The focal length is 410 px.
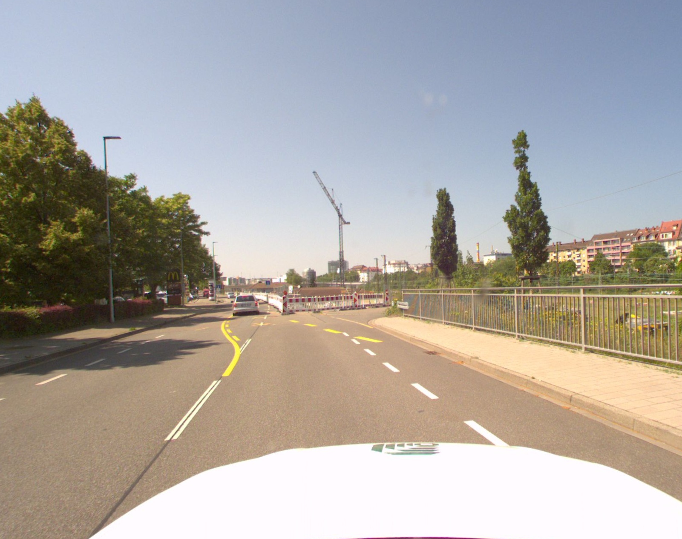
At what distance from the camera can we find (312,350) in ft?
35.5

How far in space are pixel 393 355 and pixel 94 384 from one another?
5736mm

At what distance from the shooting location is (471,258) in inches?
1246

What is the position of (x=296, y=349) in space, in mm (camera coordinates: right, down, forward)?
(-1076, 2070, 10996)

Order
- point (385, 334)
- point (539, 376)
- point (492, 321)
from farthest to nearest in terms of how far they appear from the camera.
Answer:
1. point (385, 334)
2. point (492, 321)
3. point (539, 376)

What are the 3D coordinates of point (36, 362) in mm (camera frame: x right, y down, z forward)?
(-7401, 2319, 11393)

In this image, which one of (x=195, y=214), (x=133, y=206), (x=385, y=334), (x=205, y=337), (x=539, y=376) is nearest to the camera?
(x=539, y=376)

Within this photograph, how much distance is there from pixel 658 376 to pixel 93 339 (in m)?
17.4

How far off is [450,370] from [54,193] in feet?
78.3

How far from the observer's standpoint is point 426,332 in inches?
491

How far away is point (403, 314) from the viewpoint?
2018cm

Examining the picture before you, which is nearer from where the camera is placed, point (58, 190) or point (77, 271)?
point (77, 271)

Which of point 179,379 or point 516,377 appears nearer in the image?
point 516,377

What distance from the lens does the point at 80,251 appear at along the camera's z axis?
2125cm

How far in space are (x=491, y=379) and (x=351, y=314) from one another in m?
17.6

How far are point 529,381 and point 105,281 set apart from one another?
24639 millimetres

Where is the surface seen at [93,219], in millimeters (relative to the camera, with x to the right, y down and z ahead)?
(-11707, -2336, 22157)

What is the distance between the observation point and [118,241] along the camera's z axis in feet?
92.9

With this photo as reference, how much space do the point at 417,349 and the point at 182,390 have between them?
5275mm

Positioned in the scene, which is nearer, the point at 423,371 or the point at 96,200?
the point at 423,371

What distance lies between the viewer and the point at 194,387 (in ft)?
23.4

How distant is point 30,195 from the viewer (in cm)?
2206

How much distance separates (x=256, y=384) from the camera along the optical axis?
23.0ft
